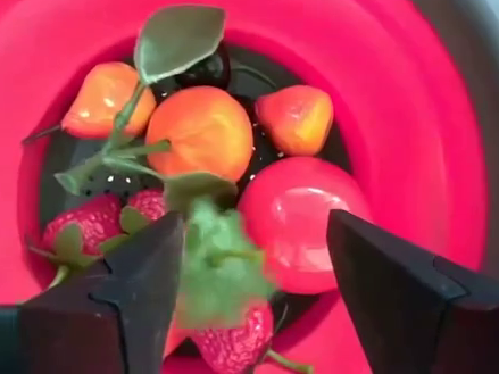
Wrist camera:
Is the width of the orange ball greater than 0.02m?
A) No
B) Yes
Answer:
B
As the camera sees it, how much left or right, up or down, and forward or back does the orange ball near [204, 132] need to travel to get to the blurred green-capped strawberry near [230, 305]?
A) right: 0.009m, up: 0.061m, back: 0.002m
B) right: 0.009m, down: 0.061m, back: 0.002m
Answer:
B
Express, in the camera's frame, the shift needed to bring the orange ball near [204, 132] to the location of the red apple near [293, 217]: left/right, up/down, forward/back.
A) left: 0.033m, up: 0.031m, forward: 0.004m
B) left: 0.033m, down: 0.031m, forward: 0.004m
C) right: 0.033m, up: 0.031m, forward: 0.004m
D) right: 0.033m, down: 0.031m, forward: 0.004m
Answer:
D
